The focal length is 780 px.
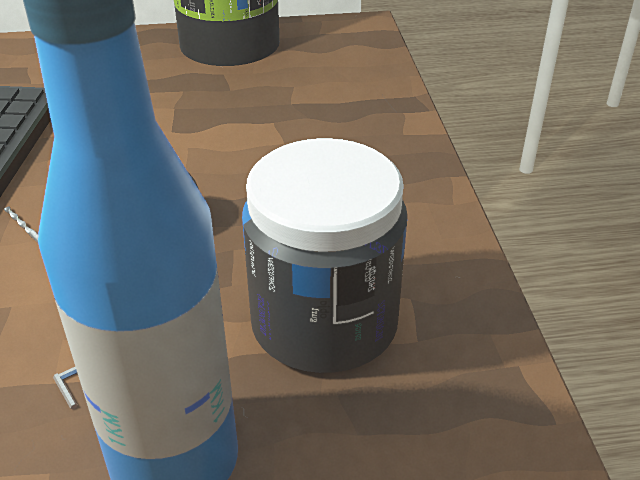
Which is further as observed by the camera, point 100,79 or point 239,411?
point 239,411

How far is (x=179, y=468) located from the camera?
32.5 centimetres

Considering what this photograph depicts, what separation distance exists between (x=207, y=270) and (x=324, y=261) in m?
0.082

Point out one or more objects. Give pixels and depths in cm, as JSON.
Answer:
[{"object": "jar", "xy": [324, 253], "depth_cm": 35.0}]

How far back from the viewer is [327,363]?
1.281 feet

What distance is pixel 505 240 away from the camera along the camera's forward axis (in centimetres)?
149.7

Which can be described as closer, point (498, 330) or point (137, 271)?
point (137, 271)

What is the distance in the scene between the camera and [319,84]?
2.077 feet

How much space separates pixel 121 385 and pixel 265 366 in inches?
5.01

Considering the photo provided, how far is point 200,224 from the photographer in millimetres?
269

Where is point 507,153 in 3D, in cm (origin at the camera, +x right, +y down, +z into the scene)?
(41.3, -19.1, 172.4)

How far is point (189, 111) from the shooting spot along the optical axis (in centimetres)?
60.1

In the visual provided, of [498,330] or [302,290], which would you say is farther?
[498,330]

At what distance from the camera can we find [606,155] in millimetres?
1717

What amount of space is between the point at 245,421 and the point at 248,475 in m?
0.030

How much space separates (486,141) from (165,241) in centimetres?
157.9

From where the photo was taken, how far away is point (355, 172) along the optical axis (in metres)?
0.371

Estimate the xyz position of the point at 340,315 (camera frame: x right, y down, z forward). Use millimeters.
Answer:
(10, 36, 370)
